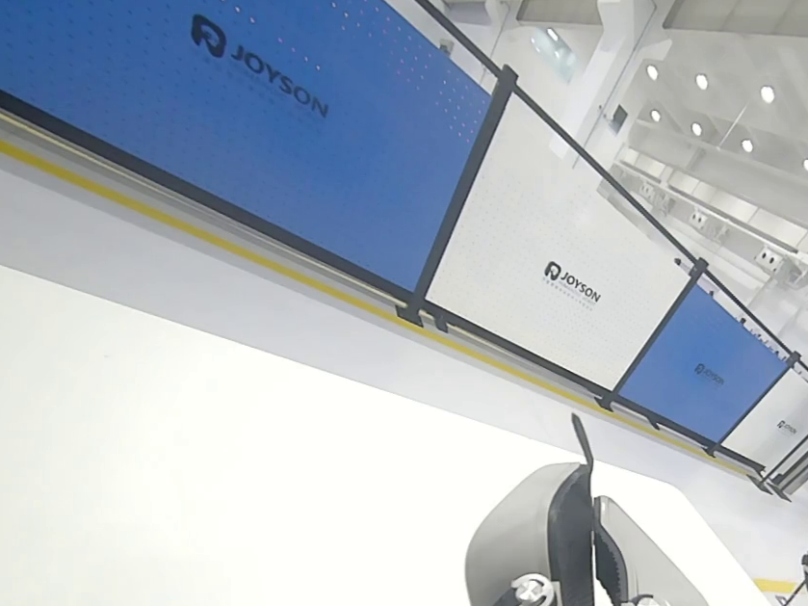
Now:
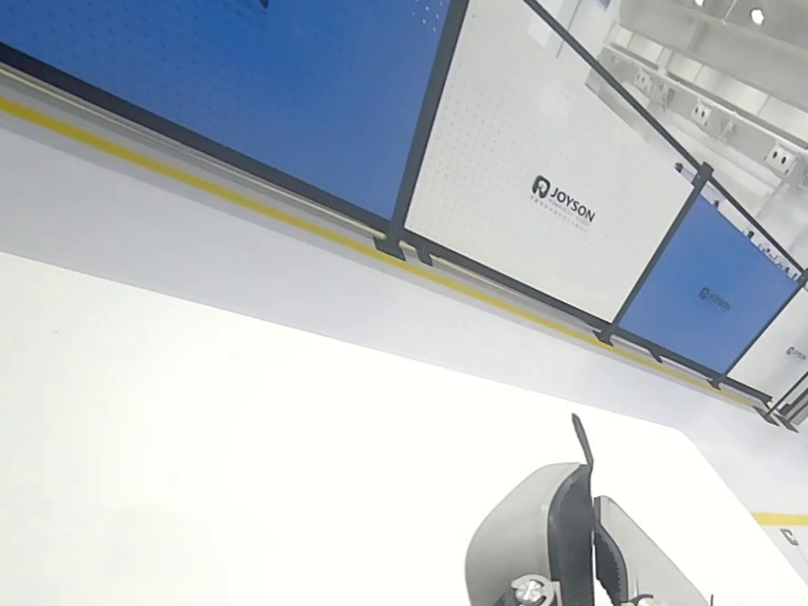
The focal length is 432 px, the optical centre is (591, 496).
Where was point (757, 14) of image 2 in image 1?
[747, 144]
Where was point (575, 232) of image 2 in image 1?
[581, 310]
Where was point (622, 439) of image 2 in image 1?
[622, 492]
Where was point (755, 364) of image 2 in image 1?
[748, 435]
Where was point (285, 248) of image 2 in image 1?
[312, 310]
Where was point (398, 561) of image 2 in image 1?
[400, 583]
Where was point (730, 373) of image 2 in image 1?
[724, 442]
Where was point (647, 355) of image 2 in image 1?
[645, 421]
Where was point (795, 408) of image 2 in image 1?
[788, 479]
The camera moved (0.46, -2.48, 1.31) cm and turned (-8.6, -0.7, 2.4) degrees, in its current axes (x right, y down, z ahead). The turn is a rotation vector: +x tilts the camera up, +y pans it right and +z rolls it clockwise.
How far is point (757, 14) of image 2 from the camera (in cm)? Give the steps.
In image 1: (747, 144)
Lens distortion: too large to triangulate
Estimated depth ≈ 417.9 cm
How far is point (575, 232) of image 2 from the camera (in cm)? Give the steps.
In image 1: (581, 310)
Lens distortion: small
With the camera's turn undone = (581, 310) rotated by (8.6, 0.7, -2.4) degrees = (576, 228)
Parallax in y = 228 − 232 = -4 px, too small to triangulate
Estimated depth ≈ 205.3 cm
